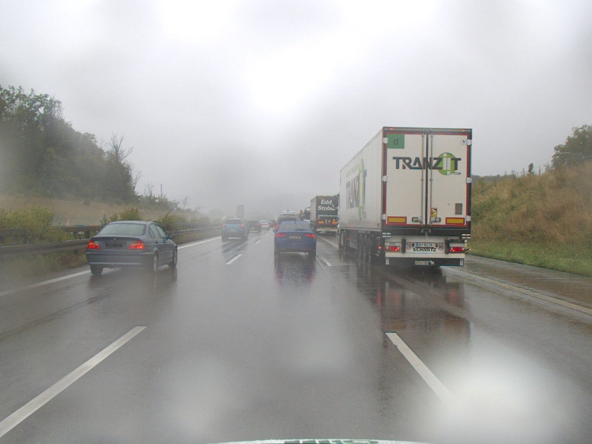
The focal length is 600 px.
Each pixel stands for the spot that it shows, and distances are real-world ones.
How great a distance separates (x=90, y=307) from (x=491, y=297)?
10.8 m

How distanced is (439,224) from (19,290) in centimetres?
1091

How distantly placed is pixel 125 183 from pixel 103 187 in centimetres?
59

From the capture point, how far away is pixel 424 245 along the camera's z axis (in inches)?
672

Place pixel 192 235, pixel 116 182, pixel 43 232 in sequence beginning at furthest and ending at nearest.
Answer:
1. pixel 192 235
2. pixel 43 232
3. pixel 116 182

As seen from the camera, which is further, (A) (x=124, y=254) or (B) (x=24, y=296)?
(A) (x=124, y=254)

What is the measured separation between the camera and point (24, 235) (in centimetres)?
1627

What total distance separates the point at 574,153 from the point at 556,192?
13565 mm

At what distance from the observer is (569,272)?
19385 mm

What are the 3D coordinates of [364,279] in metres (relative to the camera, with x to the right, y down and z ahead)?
(1.96, 1.57, 16.97)

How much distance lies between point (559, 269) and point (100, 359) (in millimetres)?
16895

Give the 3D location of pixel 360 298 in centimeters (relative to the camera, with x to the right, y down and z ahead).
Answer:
(184, 206, 1688)

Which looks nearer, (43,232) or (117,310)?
(117,310)

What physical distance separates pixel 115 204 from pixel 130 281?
1912 mm

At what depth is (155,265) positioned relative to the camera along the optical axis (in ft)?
51.9

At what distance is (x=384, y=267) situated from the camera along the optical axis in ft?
55.7

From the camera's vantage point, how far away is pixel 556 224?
97.2 feet

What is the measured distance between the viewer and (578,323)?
8841 mm

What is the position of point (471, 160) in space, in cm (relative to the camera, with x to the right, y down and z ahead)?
(503, -168, 1703)

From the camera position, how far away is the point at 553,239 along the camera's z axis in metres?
28.2

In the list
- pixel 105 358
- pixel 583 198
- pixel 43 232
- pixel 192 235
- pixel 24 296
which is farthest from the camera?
pixel 192 235

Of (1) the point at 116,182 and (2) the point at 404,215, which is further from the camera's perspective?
(2) the point at 404,215

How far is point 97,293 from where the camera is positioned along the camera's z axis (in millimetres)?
15048
